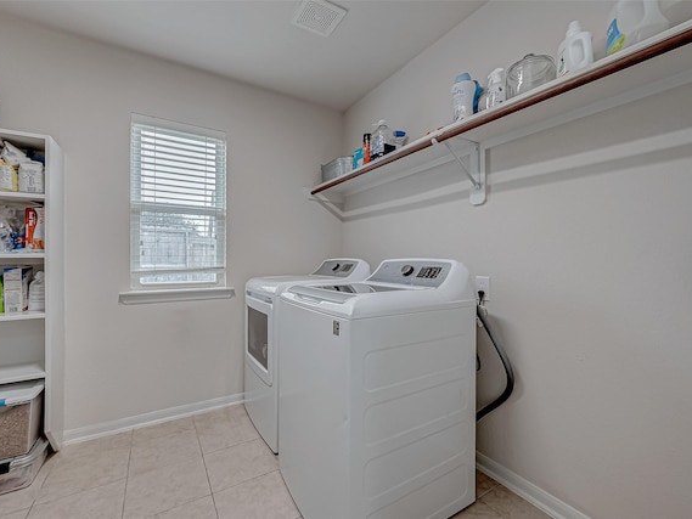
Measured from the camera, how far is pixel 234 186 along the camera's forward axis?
2.46 metres

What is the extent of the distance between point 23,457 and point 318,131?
2.79 meters

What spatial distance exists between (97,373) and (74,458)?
0.46m

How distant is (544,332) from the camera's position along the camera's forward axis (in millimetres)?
1414

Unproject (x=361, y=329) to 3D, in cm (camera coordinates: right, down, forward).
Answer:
(5, 24, 110)

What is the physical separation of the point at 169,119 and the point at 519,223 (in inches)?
91.5

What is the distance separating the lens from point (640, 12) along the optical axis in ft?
3.34

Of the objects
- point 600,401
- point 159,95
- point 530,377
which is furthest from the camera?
point 159,95

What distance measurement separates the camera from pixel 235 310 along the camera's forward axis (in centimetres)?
246

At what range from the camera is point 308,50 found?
2.10 m

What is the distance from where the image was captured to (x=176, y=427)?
7.02 ft

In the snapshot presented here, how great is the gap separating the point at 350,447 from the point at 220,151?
222 cm

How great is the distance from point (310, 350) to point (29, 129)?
6.86 feet

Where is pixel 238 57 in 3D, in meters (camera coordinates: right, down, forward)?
(-0.73, -1.37, 2.18)

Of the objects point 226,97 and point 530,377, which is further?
point 226,97

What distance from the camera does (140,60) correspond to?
7.08 feet

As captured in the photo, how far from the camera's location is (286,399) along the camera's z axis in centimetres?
155

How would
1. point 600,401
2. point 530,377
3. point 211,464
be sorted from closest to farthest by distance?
point 600,401, point 530,377, point 211,464

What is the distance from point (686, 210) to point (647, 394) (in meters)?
0.64

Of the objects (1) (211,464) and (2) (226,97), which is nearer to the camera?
(1) (211,464)

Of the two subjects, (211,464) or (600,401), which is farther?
(211,464)

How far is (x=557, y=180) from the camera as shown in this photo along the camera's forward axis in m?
1.37

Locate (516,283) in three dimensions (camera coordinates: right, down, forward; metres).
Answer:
(0.82, 0.12, 1.52)
